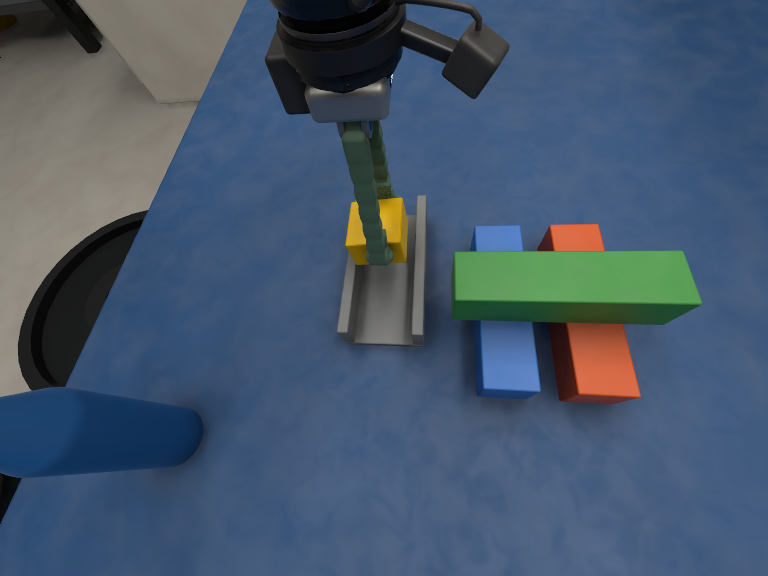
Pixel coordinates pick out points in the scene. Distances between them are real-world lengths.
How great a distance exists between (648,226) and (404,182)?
1.023 ft

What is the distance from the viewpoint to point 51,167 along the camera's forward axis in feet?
7.170

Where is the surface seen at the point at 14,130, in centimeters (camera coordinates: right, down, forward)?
(-272.7, -116.3, 243.7)

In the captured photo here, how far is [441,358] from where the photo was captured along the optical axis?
1.193ft

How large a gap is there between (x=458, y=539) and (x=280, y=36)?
1.287ft

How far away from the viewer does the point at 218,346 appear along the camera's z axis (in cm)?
40.4

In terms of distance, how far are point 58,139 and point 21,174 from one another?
1.103 feet

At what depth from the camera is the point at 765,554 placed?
26.4 cm

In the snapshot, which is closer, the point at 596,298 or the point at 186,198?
the point at 596,298

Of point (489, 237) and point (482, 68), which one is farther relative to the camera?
point (489, 237)

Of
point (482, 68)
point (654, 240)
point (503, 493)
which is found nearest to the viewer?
point (482, 68)

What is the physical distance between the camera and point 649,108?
1.581ft

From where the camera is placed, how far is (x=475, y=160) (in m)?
0.481

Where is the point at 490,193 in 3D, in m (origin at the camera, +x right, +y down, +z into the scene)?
(0.146, -0.129, 0.452)

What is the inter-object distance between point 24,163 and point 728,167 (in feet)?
11.415

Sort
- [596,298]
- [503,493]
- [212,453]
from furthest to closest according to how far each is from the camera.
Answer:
[212,453], [503,493], [596,298]

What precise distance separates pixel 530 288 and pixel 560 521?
20.7 centimetres

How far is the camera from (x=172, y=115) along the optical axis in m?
2.265

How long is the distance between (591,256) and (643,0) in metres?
0.646

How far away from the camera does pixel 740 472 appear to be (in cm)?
28.8

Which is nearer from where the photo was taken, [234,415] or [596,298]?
[596,298]

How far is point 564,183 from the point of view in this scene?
1.455 ft

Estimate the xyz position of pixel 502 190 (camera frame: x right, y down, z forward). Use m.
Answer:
(0.162, -0.133, 0.452)
